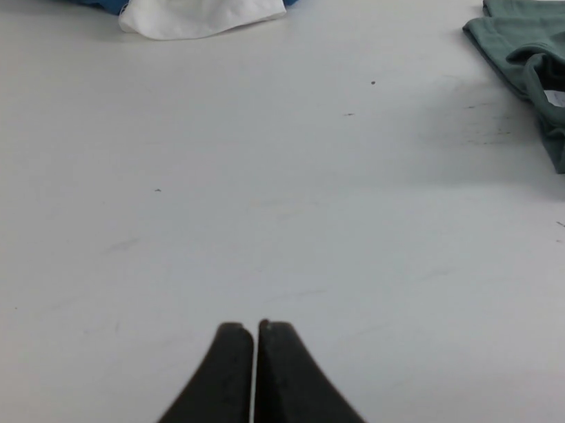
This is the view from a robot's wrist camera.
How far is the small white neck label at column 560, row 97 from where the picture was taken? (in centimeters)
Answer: ~35.4 centimeters
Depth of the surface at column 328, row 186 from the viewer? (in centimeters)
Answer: ~36.9 centimeters
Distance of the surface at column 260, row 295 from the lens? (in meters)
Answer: ~0.304 meters
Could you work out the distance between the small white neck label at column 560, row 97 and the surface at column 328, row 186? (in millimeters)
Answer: ~134 millimeters
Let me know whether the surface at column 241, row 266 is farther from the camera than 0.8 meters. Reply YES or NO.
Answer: NO
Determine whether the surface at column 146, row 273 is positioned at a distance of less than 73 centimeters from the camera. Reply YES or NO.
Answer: YES
